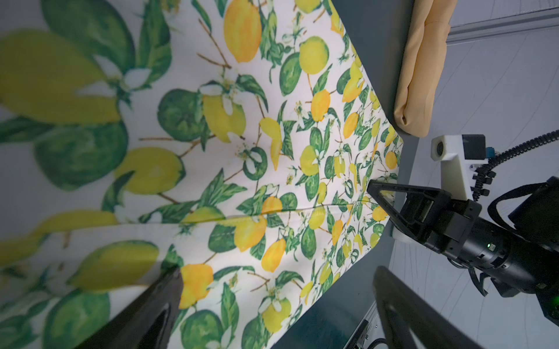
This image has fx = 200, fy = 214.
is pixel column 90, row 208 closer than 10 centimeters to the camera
yes
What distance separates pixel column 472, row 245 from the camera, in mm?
~208 millimeters
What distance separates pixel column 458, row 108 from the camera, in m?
~0.509 meters
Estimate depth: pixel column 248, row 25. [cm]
~9.7 centimeters
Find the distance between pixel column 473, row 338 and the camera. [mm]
~503 millimeters
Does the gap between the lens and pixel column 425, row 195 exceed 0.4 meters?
no
